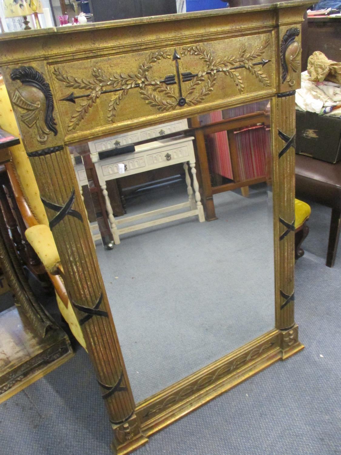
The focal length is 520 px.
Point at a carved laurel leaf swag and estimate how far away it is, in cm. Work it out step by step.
Position in the image: (158, 86)
Edges: (64, 99), (268, 61)
Span in the image = √((268 - 64)² + (99 - 61)²) = 208 px
Real span ≈ 58.6 cm
Distance = focal length · real span / span in the image = 520 · 58.6 / 208 = 146.5 cm
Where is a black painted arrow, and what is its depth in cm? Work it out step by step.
Position in the image: (167, 80)
Edges: (59, 100), (269, 60)
Span in the image = √((269 - 59)² + (100 - 60)²) = 214 px
Real span ≈ 60.4 cm
Distance = focal length · real span / span in the image = 520 · 60.4 / 214 = 146.8 cm
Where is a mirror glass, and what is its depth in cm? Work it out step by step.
Position in the image: (174, 241)
Edges: (177, 380), (190, 119)
Span in the image = √((190 - 177)² + (380 - 119)²) = 261 px
Real span ≈ 91.3 cm
Distance = focal length · real span / span in the image = 520 · 91.3 / 261 = 181.9 cm
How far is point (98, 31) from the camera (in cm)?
135.7
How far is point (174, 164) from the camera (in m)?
1.717
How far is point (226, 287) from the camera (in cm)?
194.7
